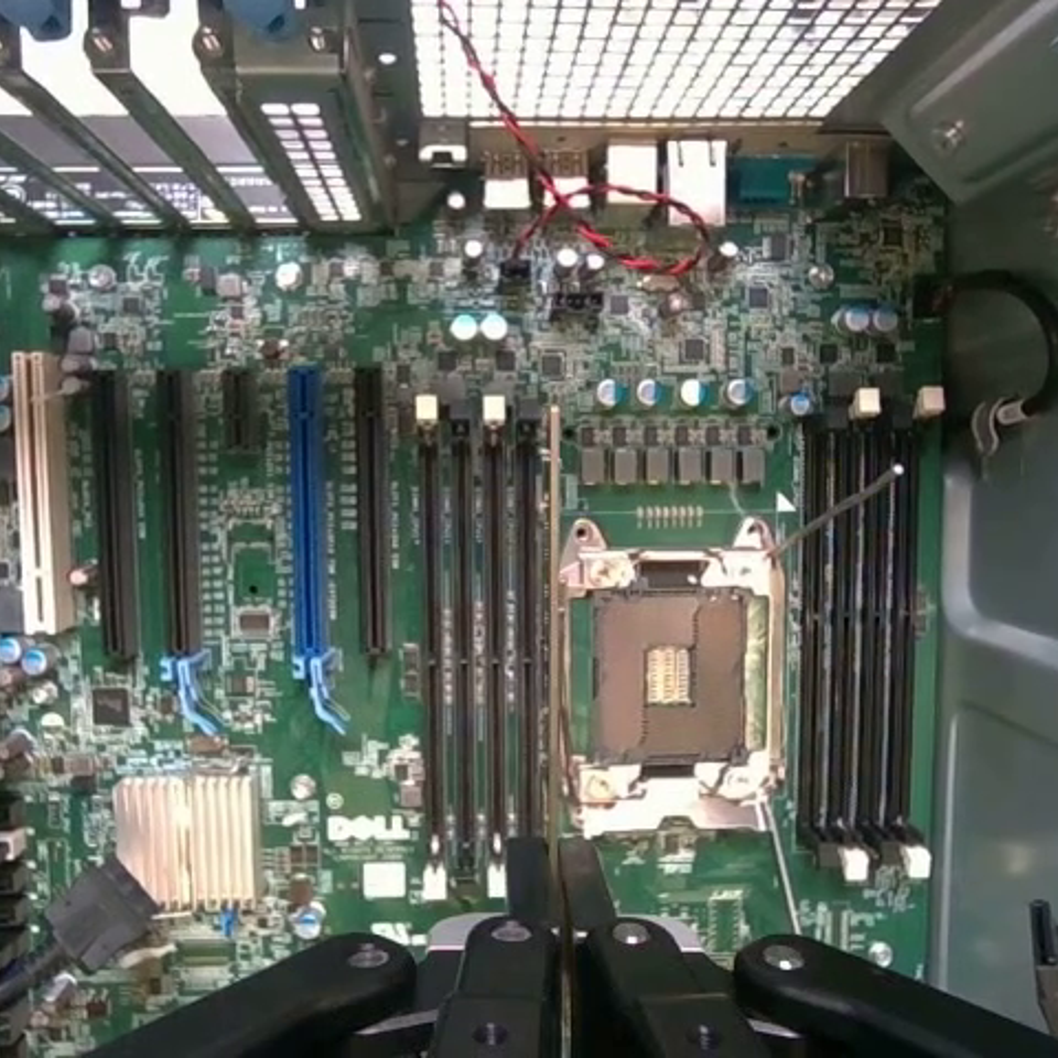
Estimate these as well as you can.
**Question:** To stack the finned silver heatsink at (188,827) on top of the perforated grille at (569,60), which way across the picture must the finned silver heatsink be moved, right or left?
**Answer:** right

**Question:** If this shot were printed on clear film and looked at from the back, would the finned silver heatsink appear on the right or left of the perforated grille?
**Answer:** right

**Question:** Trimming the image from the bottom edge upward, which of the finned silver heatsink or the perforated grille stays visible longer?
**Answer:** the perforated grille

